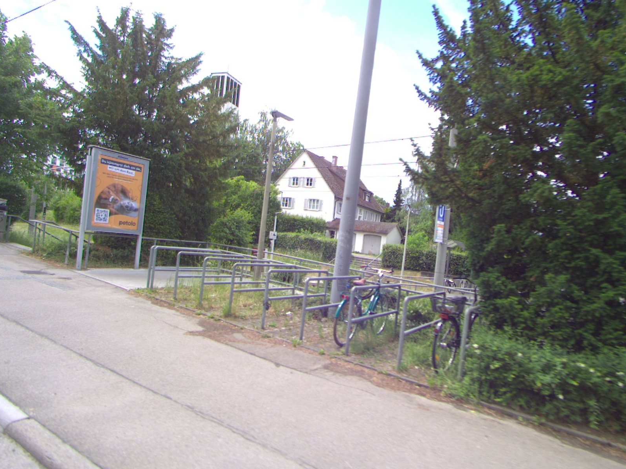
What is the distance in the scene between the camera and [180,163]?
1132 centimetres

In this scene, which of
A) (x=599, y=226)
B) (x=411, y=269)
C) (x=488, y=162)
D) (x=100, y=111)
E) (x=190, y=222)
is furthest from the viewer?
(x=411, y=269)

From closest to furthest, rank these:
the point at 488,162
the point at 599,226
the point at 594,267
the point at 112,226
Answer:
1. the point at 594,267
2. the point at 599,226
3. the point at 488,162
4. the point at 112,226

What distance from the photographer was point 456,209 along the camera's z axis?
5.18 metres

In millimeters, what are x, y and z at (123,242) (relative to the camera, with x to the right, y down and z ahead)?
(-5582, 247, 11686)

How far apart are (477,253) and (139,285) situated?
7.01 m

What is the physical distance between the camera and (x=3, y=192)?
14.1 m

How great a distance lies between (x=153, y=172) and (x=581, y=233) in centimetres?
1060

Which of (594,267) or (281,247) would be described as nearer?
(594,267)

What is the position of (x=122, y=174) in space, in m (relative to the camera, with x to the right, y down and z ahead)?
(-4.89, -1.49, 10.23)

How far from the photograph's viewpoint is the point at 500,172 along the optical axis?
195 inches

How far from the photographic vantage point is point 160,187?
11658mm

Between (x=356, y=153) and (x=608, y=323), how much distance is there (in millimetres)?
4548

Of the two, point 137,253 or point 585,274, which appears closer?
point 585,274

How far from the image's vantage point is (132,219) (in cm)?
1051

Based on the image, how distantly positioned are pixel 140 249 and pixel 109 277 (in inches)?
68.0

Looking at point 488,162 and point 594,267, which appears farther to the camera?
point 488,162

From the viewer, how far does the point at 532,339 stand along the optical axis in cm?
412

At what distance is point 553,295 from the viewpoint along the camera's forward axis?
402cm

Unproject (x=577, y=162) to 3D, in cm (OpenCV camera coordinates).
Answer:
(274, -72, 389)

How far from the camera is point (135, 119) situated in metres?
10.7

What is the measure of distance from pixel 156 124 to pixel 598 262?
413 inches

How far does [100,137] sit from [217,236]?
4614 millimetres
